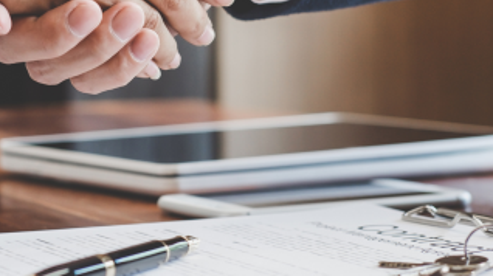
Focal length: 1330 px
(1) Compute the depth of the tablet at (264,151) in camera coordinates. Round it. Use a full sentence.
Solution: From the viewpoint of this photo, the tablet at (264,151) is 67 centimeters away.
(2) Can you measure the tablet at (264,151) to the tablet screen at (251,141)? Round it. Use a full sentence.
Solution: The vector from the tablet at (264,151) to the tablet screen at (251,141) has a length of 4 centimeters.
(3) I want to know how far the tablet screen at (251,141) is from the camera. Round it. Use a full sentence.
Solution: The image puts the tablet screen at (251,141) at a depth of 71 centimeters.
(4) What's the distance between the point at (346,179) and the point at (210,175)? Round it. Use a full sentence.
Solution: The segment joining the point at (346,179) and the point at (210,175) has a length of 8 centimeters.
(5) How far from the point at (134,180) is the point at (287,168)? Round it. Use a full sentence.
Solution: The distance separating the point at (287,168) and the point at (134,180) is roughly 7 centimeters.
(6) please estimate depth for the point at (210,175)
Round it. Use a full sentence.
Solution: From the lens, the point at (210,175) is about 63 centimeters away.
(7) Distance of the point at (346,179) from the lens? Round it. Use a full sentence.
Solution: Seen from the camera, the point at (346,179) lies at a depth of 65 centimeters.
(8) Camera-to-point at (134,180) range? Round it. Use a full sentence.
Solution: The point at (134,180) is at a depth of 64 centimeters.
